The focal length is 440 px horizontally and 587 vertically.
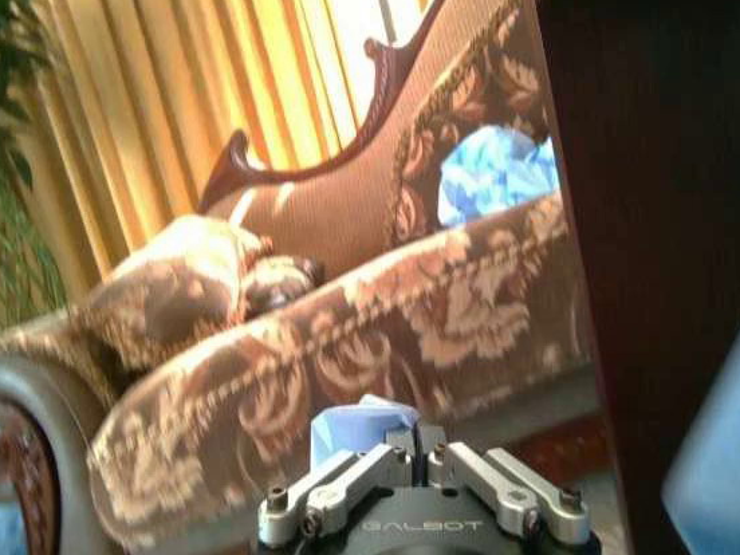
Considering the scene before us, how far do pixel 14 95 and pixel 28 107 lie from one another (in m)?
0.514

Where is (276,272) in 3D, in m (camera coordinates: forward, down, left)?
(1.382, -0.010, 0.293)

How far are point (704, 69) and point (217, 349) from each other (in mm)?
773

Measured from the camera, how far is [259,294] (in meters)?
1.281

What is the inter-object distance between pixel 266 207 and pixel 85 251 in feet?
4.844

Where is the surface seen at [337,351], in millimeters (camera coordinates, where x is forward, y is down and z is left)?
(745, 96, 56)

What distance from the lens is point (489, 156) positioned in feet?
3.723

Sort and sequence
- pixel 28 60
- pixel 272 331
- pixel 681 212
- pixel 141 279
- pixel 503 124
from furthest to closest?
1. pixel 28 60
2. pixel 503 124
3. pixel 141 279
4. pixel 272 331
5. pixel 681 212

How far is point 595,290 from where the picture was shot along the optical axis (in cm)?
40.5

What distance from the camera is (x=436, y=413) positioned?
0.719 meters

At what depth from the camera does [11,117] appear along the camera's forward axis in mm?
1896

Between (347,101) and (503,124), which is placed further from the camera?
(347,101)

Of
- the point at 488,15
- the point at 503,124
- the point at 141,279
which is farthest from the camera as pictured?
the point at 488,15

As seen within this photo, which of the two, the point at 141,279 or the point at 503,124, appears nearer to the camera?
the point at 141,279

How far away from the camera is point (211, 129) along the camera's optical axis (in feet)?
7.850

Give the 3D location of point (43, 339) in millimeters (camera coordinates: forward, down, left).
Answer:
(890, 95, 658)

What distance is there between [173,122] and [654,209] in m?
2.480

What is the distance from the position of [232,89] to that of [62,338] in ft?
5.462

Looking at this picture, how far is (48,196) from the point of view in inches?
93.24

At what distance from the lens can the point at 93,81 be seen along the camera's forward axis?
7.838 feet

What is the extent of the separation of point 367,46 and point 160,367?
123.6 centimetres

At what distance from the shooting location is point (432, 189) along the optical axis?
4.242ft

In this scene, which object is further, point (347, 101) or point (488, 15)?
point (347, 101)
